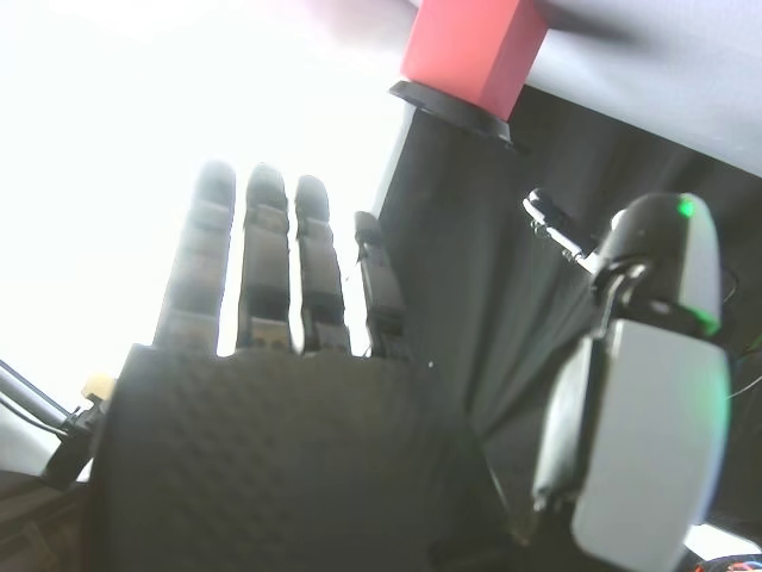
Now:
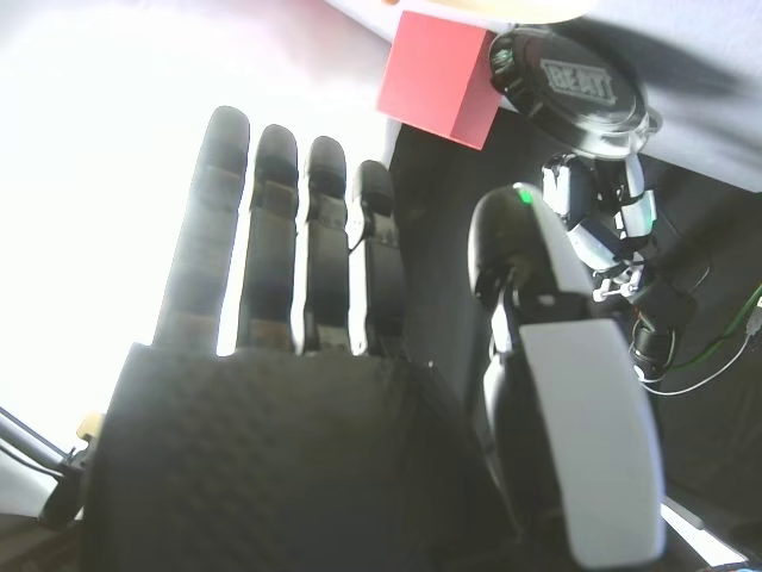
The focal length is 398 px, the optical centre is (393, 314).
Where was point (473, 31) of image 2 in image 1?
out of view
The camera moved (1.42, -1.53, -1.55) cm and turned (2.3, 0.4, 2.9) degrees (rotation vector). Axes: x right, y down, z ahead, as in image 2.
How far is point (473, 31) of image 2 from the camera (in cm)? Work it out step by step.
Match in image 1: out of view, so can't triangulate
Depth ≈ 43.4 cm
